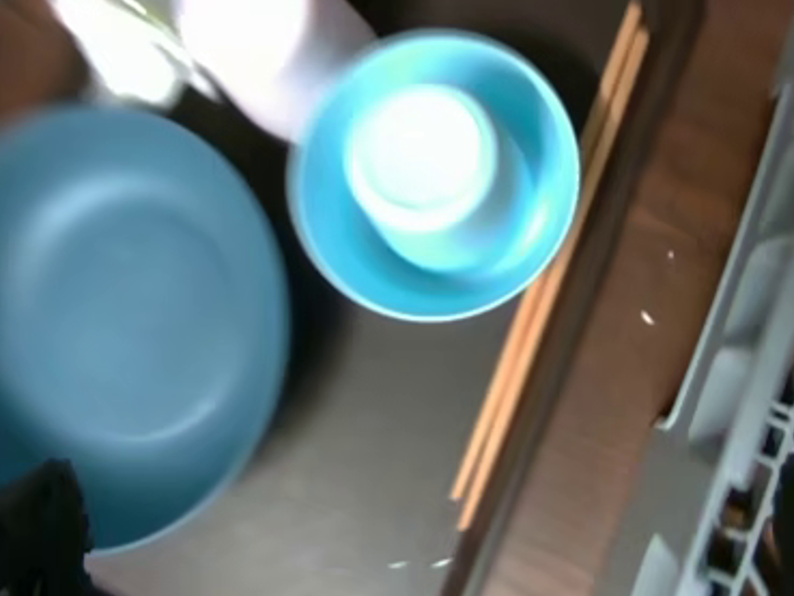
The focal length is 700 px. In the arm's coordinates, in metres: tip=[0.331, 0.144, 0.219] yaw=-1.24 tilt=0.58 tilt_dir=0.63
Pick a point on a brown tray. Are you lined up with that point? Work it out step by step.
Brown tray: pixel (323, 562)
Where the gripper would land: (511, 401)
Error right in the image ~ -0.088 m
Error up in the image ~ -0.077 m
Image right, in the arm's axes = (cos(yaw), sin(yaw)) = (cos(-1.24), sin(-1.24)) = (0.325, -0.946)
Image up, in the arm's axes = (-sin(yaw), cos(yaw)) = (0.946, 0.325)
Move = error right * image right + error up * image up = -0.088 * (0.325, -0.946) + (-0.077) * (0.946, 0.325) = (-0.101, 0.058) m
Target = tip + move = (0.331, 0.144) + (-0.101, 0.058) = (0.230, 0.202) m
Length of the move = sqrt((-0.101)**2 + 0.058**2) = 0.116 m
Lined up (within 0.02 m)? 0.116 >= 0.02, so no
